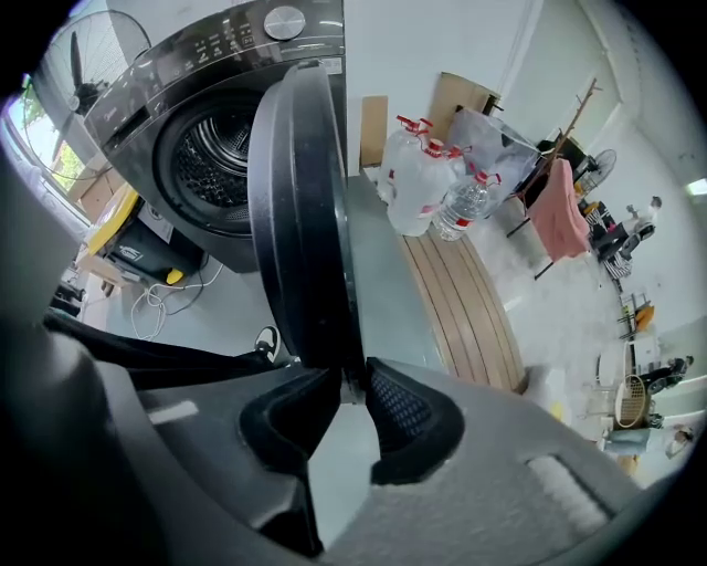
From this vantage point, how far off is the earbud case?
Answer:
No earbud case in view, so I can't say.
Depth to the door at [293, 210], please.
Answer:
6.3 cm.
